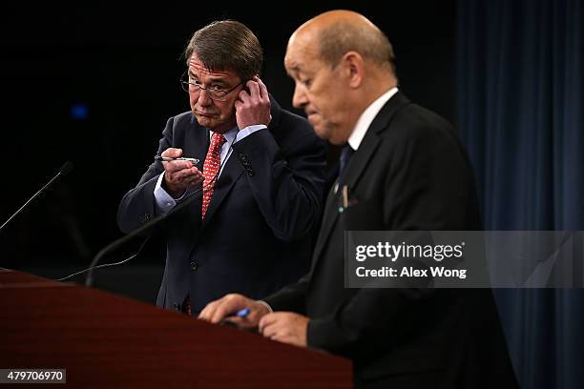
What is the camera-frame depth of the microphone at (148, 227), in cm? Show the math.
Edges: (84, 283), (199, 188)
Physical span across the view ~ 33.1 cm
Apparent span = sqrt((199 - 84)**2 + (283 - 188)**2) = 149 px
Focal length ~ 3640 px
Distance = focal length * physical span / apparent span = 3640 * 33.1 / 149 = 808.6 cm
